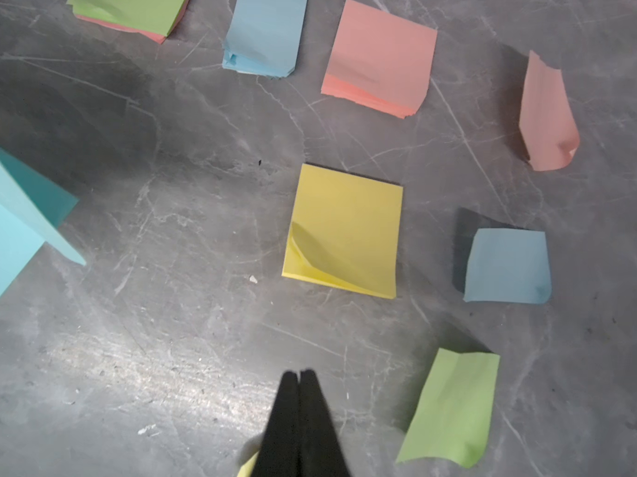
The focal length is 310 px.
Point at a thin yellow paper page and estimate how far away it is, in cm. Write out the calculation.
Position in the image: (346, 215)
Opposite edges: (337, 287), (359, 176)
Apparent size = sqrt((359 - 337)^2 + (287 - 176)^2) = 113 px
Physical size: about 7.8 cm
Distance from the camera = focal length * physical size / apparent size = 310 * 7.8 / 113 = 21.4 cm
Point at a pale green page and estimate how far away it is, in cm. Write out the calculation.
Position in the image: (448, 433)
Opposite edges: (441, 457), (456, 353)
Apparent size = sqrt((456 - 441)^2 + (457 - 353)^2) = 105 px
Physical size: about 7.3 cm
Distance from the camera = focal length * physical size / apparent size = 310 * 7.3 / 105 = 21.6 cm
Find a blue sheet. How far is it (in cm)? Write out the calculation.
Position in the image: (262, 41)
Opposite edges: (231, 21), (300, 33)
Apparent size = sqrt((300 - 231)^2 + (33 - 21)^2) = 70 px
Physical size: about 5.2 cm
Distance from the camera = focal length * physical size / apparent size = 310 * 5.2 / 70 = 23.0 cm
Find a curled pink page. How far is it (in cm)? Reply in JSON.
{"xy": [550, 132], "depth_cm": 24.5}
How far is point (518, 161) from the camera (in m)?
0.243
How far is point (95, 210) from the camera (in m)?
0.217
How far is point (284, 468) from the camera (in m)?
0.062
